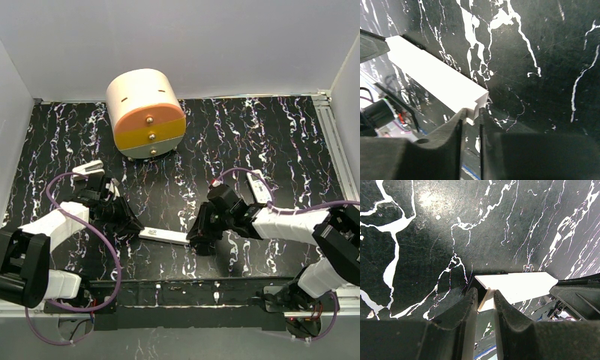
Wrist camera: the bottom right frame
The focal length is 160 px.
**Question:** What left-right shift would put the TCP in line with the bar seen at (x=519, y=285)? Tell me briefly.
**Answer:** Around 3.7cm to the right.

**Question:** how far forward must the claw go to be level with the bar seen at (x=519, y=285)
Tell me briefly.
**Answer:** About 2.0cm.

